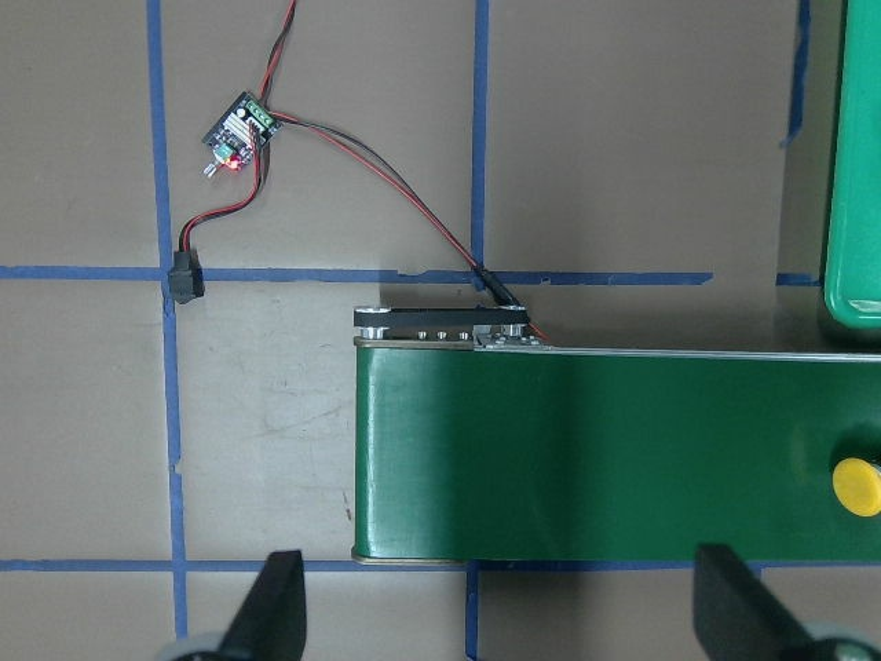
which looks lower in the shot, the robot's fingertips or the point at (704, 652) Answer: the point at (704, 652)
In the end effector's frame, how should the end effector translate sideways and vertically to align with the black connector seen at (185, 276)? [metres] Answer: left: 0.207 m and up: 0.064 m
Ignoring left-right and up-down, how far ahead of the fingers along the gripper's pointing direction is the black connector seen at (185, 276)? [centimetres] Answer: 32.2 cm
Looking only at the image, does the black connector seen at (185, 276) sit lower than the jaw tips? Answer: no
